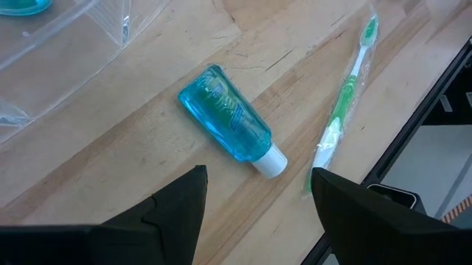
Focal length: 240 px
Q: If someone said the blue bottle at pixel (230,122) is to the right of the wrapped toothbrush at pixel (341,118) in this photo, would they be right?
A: No
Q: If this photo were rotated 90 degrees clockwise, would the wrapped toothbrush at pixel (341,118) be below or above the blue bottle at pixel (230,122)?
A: Below
